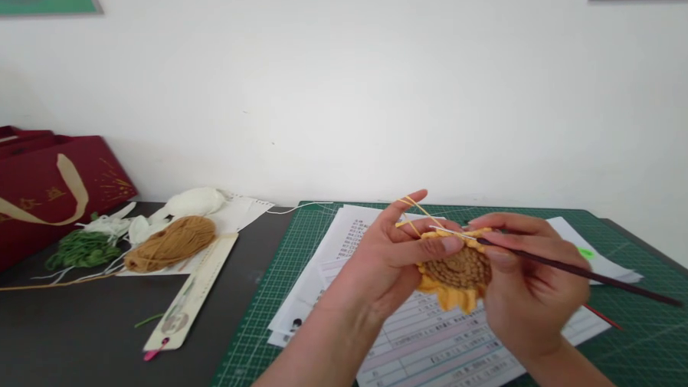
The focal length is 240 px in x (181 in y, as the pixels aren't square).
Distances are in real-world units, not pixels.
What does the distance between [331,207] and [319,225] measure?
0.219 feet

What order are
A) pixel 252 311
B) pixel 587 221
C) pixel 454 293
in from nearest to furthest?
pixel 454 293, pixel 252 311, pixel 587 221

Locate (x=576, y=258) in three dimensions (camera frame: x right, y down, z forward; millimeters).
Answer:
(151, 54, 172)

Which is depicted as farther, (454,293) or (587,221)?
(587,221)

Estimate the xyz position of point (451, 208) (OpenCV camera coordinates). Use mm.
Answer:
(226, 40, 531)

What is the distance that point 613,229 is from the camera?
0.47 m

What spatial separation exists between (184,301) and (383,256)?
0.993 feet

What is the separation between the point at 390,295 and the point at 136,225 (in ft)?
1.62

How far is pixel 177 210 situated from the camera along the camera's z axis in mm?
483

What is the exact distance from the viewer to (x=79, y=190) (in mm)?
462

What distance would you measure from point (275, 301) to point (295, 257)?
0.09m

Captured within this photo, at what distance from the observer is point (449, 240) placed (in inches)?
8.58

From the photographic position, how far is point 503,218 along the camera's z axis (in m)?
0.20

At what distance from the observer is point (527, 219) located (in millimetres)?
202

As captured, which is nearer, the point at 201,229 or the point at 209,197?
the point at 201,229

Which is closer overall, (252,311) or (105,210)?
(252,311)

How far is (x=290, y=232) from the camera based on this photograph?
0.47m

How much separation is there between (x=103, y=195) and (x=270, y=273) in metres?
0.44

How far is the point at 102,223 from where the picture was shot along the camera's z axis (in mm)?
455

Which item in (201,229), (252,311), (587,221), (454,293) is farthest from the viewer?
(587,221)

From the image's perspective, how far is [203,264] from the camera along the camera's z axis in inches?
16.03

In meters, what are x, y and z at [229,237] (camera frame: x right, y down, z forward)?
(-0.203, 0.099, 0.457)

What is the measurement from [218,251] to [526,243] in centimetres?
41.8
